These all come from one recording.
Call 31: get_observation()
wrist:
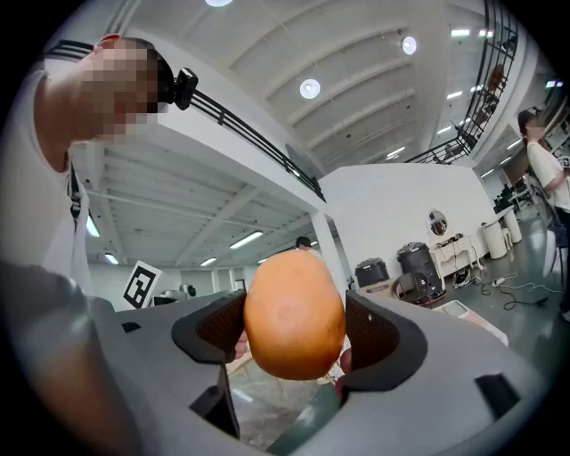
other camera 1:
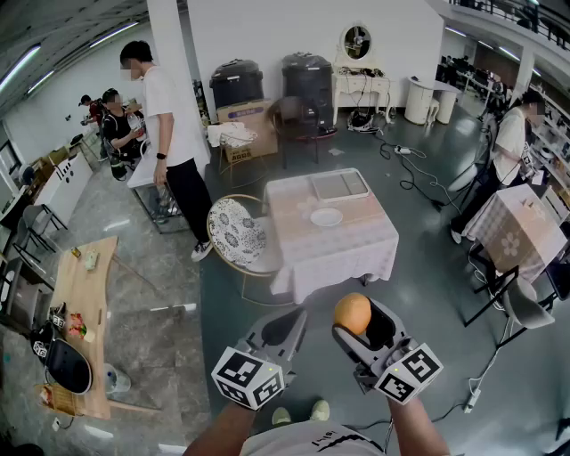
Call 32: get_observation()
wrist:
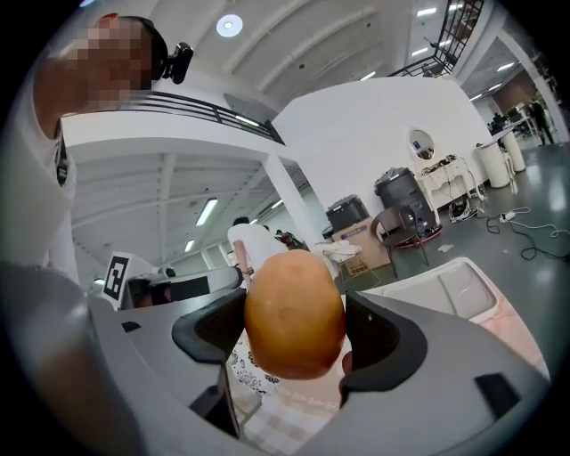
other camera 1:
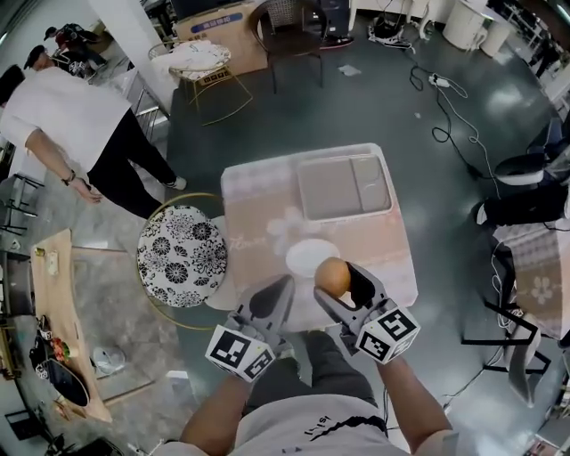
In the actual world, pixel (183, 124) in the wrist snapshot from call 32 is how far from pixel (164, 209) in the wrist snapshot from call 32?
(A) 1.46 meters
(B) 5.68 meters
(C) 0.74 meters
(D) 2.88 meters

A

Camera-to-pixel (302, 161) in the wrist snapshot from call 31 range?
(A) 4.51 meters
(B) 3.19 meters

A

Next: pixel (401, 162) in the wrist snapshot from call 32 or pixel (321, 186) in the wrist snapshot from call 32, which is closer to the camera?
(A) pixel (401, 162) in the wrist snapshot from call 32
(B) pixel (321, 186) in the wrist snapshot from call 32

A

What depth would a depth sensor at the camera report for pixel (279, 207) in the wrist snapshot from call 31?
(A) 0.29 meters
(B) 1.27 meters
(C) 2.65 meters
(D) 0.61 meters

C

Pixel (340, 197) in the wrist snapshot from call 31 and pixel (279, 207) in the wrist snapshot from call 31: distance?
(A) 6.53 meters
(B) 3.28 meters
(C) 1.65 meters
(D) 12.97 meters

C

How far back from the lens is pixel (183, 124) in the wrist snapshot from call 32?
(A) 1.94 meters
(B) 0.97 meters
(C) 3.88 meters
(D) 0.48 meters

B

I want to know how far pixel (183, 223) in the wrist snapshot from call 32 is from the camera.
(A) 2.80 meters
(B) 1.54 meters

A

